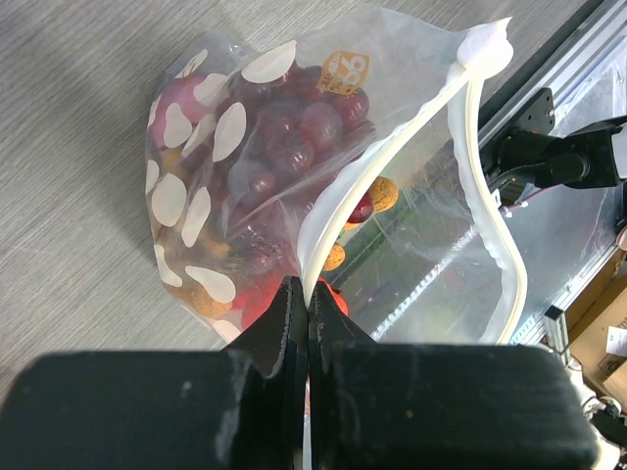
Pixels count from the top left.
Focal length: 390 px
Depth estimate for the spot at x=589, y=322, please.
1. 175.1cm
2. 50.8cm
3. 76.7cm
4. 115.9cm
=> 4
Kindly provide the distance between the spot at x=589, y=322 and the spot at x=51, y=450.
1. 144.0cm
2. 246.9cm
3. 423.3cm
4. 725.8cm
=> 1
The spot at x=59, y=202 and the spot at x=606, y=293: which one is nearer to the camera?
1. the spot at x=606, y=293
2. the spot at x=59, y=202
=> 2
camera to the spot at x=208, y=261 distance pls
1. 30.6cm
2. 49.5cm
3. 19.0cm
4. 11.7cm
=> 3
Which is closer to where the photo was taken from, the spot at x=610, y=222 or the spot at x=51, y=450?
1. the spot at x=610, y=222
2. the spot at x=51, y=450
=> 2
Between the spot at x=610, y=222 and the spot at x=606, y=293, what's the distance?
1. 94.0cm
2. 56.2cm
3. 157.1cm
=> 2
